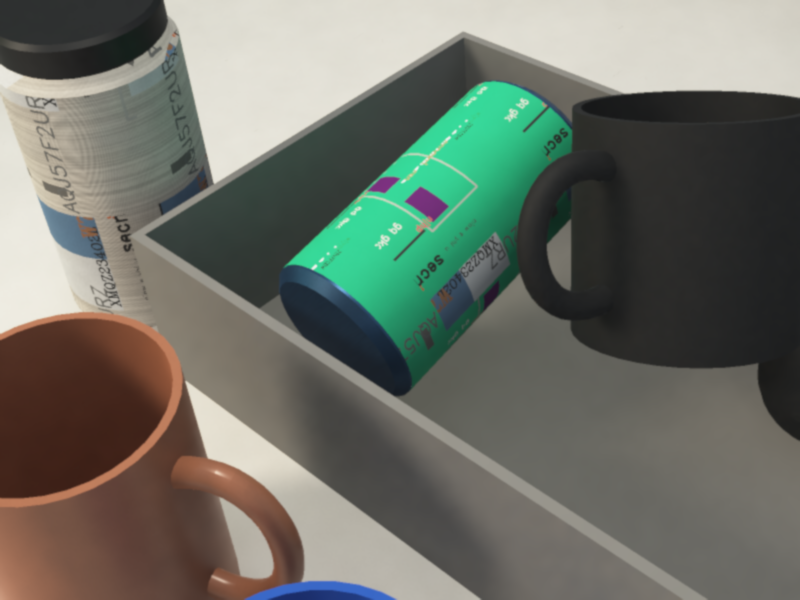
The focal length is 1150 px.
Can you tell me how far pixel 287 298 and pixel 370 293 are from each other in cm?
4.5

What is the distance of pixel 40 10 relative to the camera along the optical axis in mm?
449

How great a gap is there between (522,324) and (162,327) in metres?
0.155

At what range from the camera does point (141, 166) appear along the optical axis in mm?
465

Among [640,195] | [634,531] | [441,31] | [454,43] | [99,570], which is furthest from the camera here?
[441,31]

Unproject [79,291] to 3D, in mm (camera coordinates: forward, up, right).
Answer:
(515, 4, -144)

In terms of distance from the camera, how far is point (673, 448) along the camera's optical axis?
44.4cm

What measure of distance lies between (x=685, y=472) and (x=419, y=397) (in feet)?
0.364

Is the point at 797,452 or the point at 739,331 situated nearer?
the point at 739,331

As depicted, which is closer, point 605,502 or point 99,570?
point 99,570

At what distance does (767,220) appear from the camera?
0.367m

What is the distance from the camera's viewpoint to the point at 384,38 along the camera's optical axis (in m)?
0.706

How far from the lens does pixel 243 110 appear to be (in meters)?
0.657

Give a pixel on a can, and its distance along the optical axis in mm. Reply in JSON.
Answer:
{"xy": [428, 238], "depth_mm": 413}

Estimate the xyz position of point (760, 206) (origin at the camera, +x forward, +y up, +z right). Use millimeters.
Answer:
(365, 30, 115)

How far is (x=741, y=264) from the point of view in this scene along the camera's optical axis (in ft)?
1.212

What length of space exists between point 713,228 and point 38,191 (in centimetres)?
28.0

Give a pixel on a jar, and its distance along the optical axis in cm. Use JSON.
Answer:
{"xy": [102, 133], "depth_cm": 44.9}

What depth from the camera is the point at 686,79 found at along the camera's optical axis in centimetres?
64.5
